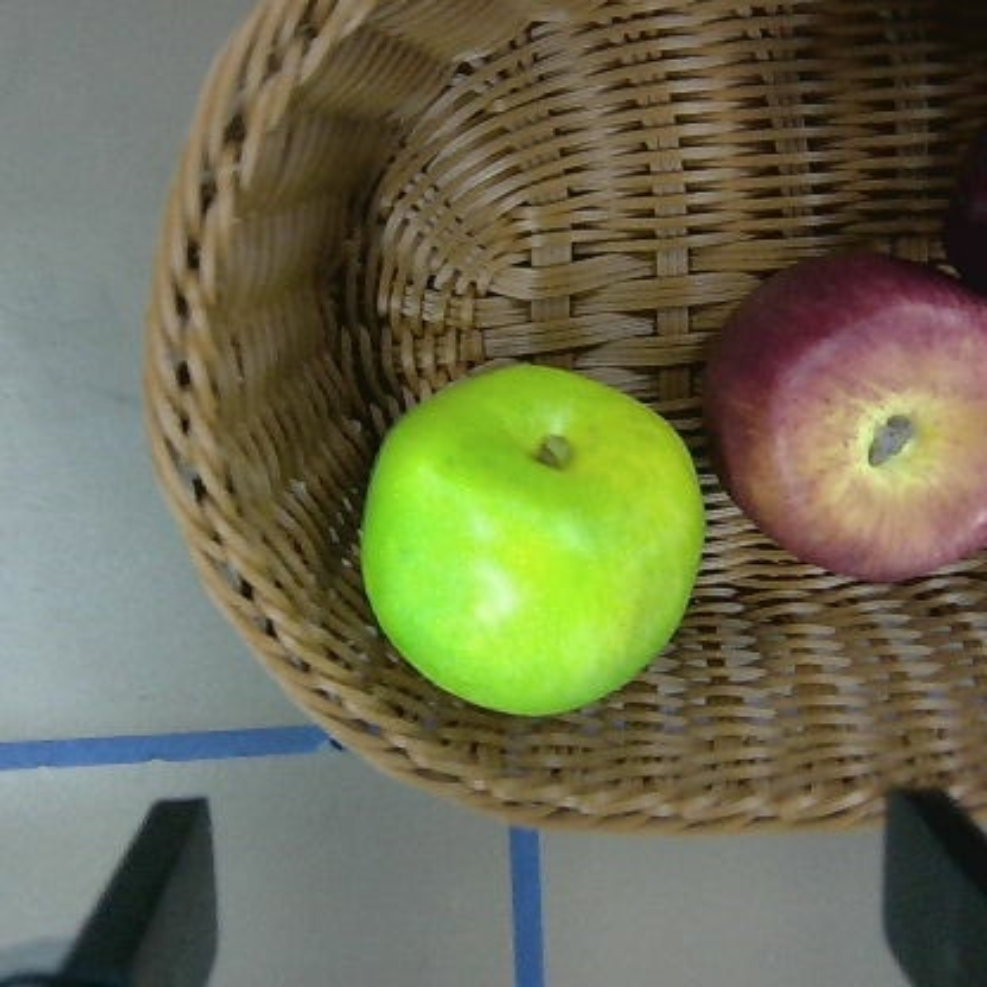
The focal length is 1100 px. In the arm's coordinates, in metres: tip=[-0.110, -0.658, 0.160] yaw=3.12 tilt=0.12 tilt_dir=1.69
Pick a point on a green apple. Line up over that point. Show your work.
Green apple: at (532, 530)
Where the gripper would land: (507, 589)
Gap right in the picture ≈ 0.006 m
Gap up in the picture ≈ 0.013 m
Picture right, in the arm's axes = (cos(yaw), sin(yaw)) = (cos(3.12), sin(3.12)) = (-1.000, 0.022)
Picture up, in the arm's axes = (-sin(yaw), cos(yaw)) = (-0.022, -1.000)
Move = gap right · picture right + gap up · picture up = 0.006 · (-1.000, 0.022) + 0.013 · (-0.022, -1.000) = (-0.006, -0.013) m
Goal = tip + move = (-0.110, -0.658) + (-0.006, -0.013) = (-0.116, -0.671) m
Distance to move = √((-0.006)² + (-0.013)²) = 0.014 m
Lined up to begin with (within 0.02 m)? 0.014 < 0.02, so yes
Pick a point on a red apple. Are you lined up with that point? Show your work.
Red apple: at (874, 399)
Where the gripper would land: (507, 589)
Gap right in the picture ≈ 0.079 m
Gap up in the picture ≈ 0.041 m
Picture right, in the arm's axes = (cos(yaw), sin(yaw)) = (cos(3.12), sin(3.12)) = (-1.000, 0.022)
Picture up, in the arm's axes = (-sin(yaw), cos(yaw)) = (-0.022, -1.000)
Move = gap right · picture right + gap up · picture up = 0.079 · (-1.000, 0.022) + 0.041 · (-0.022, -1.000) = (-0.080, -0.039) m
Goal = tip + move = (-0.110, -0.658) + (-0.080, -0.039) = (-0.190, -0.697) m
Distance to move = √((-0.080)² + (-0.039)²) = 0.089 m
Lined up (within 0.02 m)? 0.089 ≥ 0.02, so no
